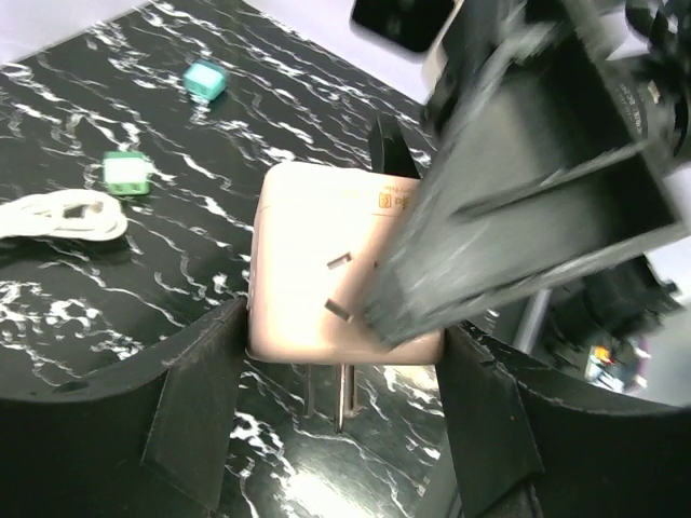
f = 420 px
Input: So which is further, the spot at pixel (271, 79) or the spot at pixel (636, 130)?
Output: the spot at pixel (271, 79)
Input: I'm checking: the spot at pixel (297, 390) further than 20 cm from the camera? (yes/no)
Output: yes
Input: From where this photo was taken, how far away is the spot at pixel (106, 448)?
Output: 5.8 cm
Input: How far is the spot at pixel (376, 77) from where the picture was taken?
Output: 71.9 cm
